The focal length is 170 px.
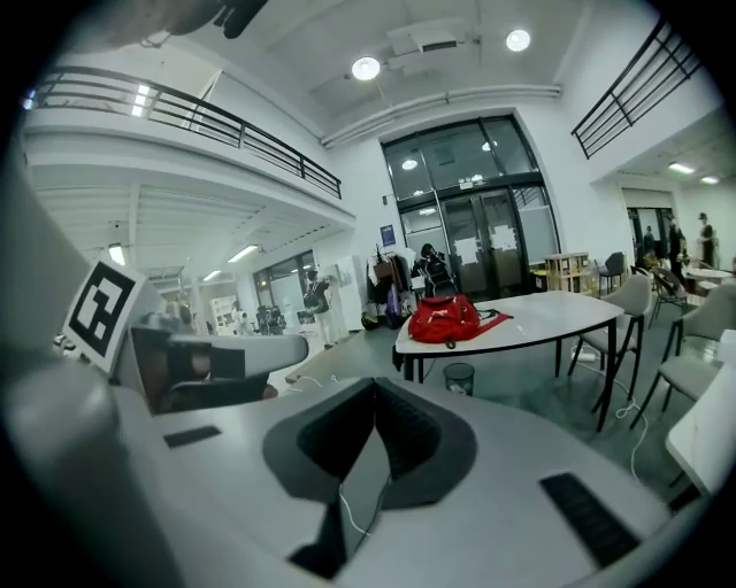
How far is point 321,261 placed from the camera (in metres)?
4.322

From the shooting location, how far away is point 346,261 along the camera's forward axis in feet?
12.208

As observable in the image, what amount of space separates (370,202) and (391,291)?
211.4 centimetres

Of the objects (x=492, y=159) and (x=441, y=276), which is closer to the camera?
(x=441, y=276)

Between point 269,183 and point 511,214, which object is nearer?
point 269,183

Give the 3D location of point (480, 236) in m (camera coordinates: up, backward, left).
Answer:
(1.210, -3.293, -2.254)

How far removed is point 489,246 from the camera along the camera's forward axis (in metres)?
3.248

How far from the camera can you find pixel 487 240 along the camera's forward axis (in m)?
3.252

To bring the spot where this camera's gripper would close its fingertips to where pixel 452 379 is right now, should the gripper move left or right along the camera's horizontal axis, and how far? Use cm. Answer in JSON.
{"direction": "right", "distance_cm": 55.1}

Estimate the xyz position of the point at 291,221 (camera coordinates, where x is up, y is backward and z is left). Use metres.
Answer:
(1.494, -3.269, 1.748)

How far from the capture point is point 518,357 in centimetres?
143.4

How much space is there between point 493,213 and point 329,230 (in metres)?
3.814

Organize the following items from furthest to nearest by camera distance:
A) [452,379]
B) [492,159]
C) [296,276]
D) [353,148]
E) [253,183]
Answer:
[296,276] → [353,148] → [492,159] → [253,183] → [452,379]

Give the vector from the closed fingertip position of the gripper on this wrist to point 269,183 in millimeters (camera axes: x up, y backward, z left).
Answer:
(1476, -1723, 1364)

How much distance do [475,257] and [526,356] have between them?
2.519 m

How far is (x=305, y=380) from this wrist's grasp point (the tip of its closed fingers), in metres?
2.549

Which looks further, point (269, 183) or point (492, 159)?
point (492, 159)

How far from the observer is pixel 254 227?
254.0cm

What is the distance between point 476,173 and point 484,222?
1149 mm

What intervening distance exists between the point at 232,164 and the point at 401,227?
3343 millimetres

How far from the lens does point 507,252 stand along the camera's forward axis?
311.3cm

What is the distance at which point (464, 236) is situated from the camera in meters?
3.418

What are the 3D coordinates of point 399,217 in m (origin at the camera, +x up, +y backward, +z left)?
(1.723, -3.783, -0.566)

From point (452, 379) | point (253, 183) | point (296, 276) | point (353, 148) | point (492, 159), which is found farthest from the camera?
point (296, 276)

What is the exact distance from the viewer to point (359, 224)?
386.6 centimetres

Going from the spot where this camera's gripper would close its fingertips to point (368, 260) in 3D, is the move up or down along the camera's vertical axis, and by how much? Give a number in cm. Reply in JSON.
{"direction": "up", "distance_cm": 71.2}

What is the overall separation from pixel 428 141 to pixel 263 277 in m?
6.518
